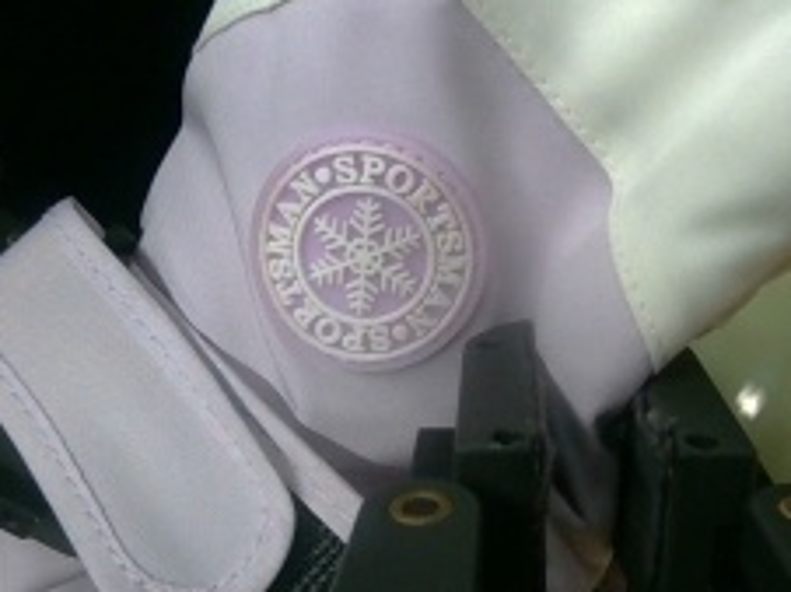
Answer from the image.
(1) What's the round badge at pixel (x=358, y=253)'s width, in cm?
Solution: 2.7 cm
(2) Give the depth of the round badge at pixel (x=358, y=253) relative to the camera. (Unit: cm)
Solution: 9.1 cm
